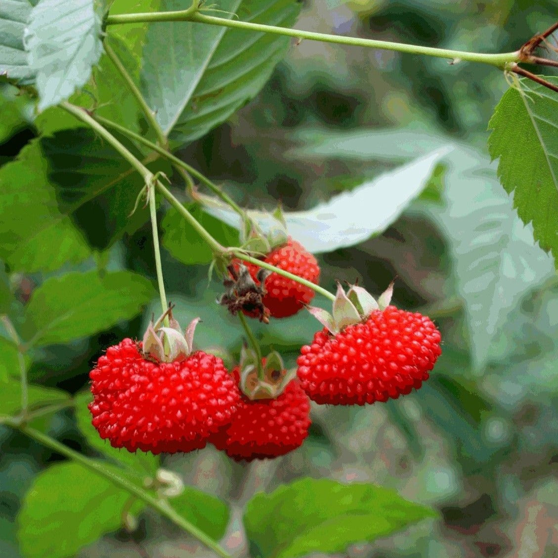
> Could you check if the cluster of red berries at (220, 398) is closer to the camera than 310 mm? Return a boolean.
true
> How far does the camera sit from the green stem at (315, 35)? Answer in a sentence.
The green stem at (315, 35) has a depth from the camera of 6 in.
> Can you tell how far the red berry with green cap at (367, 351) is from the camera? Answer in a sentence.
The red berry with green cap at (367, 351) has a depth from the camera of 6 in.
